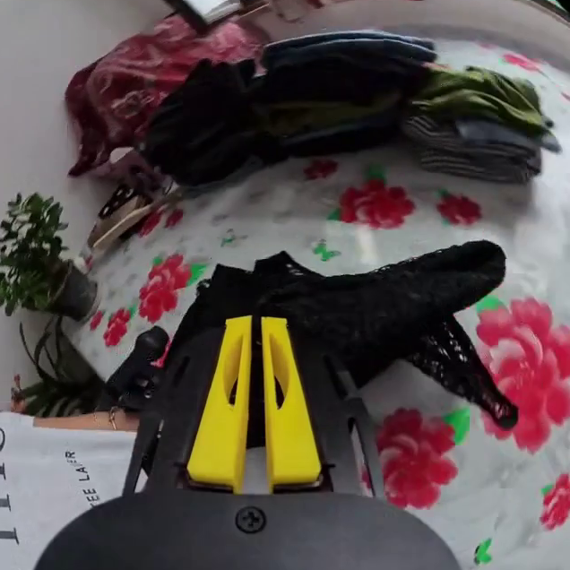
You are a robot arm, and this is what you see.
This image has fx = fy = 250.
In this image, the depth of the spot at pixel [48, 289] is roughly 557 mm.
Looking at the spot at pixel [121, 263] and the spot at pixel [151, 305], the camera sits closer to the spot at pixel [151, 305].
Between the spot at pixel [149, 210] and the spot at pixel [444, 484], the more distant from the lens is the spot at pixel [149, 210].
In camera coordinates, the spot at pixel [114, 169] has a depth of 884 mm.
